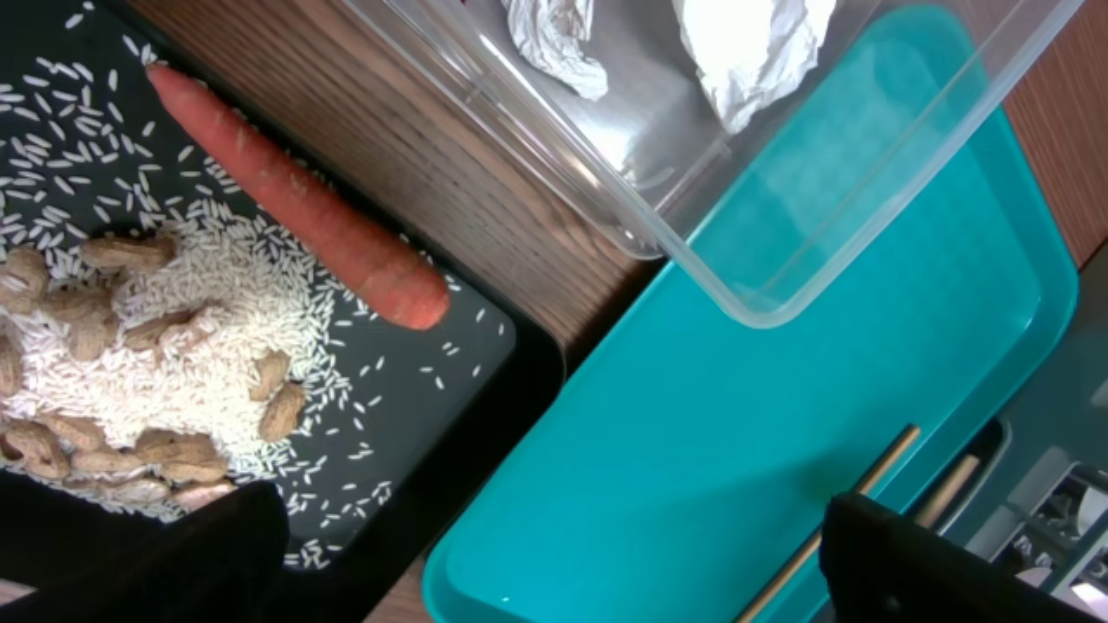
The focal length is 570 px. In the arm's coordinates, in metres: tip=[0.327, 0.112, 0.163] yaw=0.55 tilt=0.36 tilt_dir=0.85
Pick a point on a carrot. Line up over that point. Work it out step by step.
Carrot: at (359, 250)
Going straight down, the gripper lands at: (431, 281)
Error right in the picture ≈ -0.025 m
Error up in the picture ≈ 0.013 m
Picture right, in the arm's axes = (cos(yaw), sin(yaw)) = (cos(0.55), sin(0.55)) = (0.853, 0.523)
Picture up, in the arm's axes = (-sin(yaw), cos(yaw)) = (-0.523, 0.853)
Move = error right × picture right + error up × picture up = -0.025 × (0.853, 0.523) + 0.013 × (-0.523, 0.853) = (-0.028, -0.002) m
New position = tip + move = (0.327, 0.112) + (-0.028, -0.002) = (0.299, 0.110) m
Length of the move = √((-0.028)² + (-0.002)²) = 0.028 m
Lined up already (within 0.02 m)? 0.028 ≥ 0.02, so no
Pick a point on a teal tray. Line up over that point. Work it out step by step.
Teal tray: at (641, 516)
Going straight down, the gripper lands at: (431, 281)
Error right in the picture ≈ 0.119 m
Error up in the picture ≈ -0.168 m
Picture right, in the arm's axes = (cos(yaw), sin(yaw)) = (cos(0.55), sin(0.55)) = (0.853, 0.523)
Picture up, in the arm's axes = (-sin(yaw), cos(yaw)) = (-0.523, 0.853)
Move = error right × picture right + error up × picture up = 0.119 × (0.853, 0.523) + (-0.168) × (-0.523, 0.853) = (0.189, -0.081) m
New position = tip + move = (0.327, 0.112) + (0.189, -0.081) = (0.516, 0.031) m
Length of the move = √(0.189² + (-0.081)²) = 0.206 m
Lined up already (within 0.02 m)? 0.206 ≥ 0.02, so no
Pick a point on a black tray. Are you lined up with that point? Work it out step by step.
Black tray: at (71, 533)
Going straight down, the gripper lands at: (431, 281)
Error right in the picture ≈ -0.148 m
Error up in the picture ≈ -0.100 m
Picture right, in the arm's axes = (cos(yaw), sin(yaw)) = (cos(0.55), sin(0.55)) = (0.853, 0.523)
Picture up, in the arm's axes = (-sin(yaw), cos(yaw)) = (-0.523, 0.853)
Move = error right × picture right + error up × picture up = -0.148 × (0.853, 0.523) + (-0.100) × (-0.523, 0.853) = (-0.074, -0.163) m
New position = tip + move = (0.327, 0.112) + (-0.074, -0.163) = (0.253, -0.051) m
Length of the move = √((-0.074)² + (-0.163)²) = 0.179 m
Lined up (within 0.02 m)? 0.179 ≥ 0.02, so no
